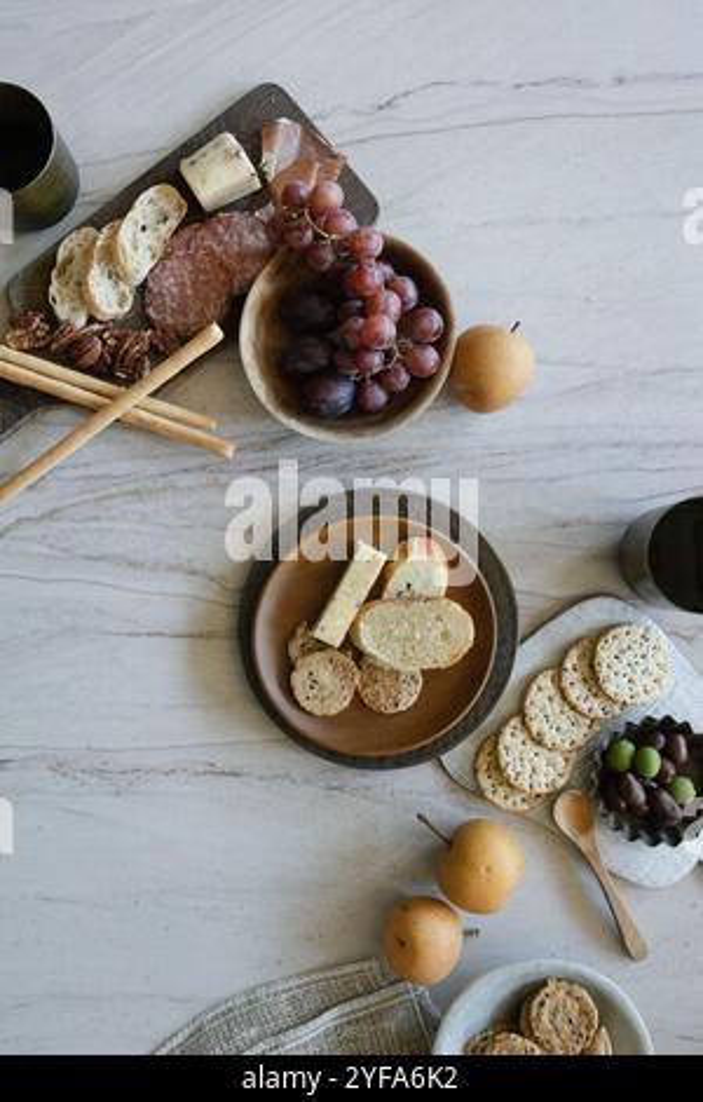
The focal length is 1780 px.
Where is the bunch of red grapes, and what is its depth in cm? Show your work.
Pixel: (350, 310)
Endpoints: (305, 184), (380, 409)
Span in pixels = √((380 - 305)² + (409 - 184)²) = 237 px
Actual span ≈ 17.7 cm
Depth = focal length · actual span / span in pixels = 1780 · 17.7 / 237 = 132.9 cm
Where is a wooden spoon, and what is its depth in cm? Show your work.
Pixel: (584, 838)
Endpoints: (563, 793), (643, 960)
Span in pixels = √((643 - 563)² + (960 - 793)²) = 185 px
Actual span ≈ 14.4 cm
Depth = focal length · actual span / span in pixels = 1780 · 14.4 / 185 = 138.6 cm
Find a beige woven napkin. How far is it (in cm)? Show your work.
Pixel: (315, 1018)
Endpoints: (158, 1049), (432, 1007)
Span in pixels = √((432 - 158)² + (1049 - 1007)²) = 277 px
Actual span ≈ 21.6 cm
Depth = focal length · actual span / span in pixels = 1780 · 21.6 / 277 = 138.8 cm
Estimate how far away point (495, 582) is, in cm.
140.1
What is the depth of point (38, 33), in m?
1.396
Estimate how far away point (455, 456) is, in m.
1.407
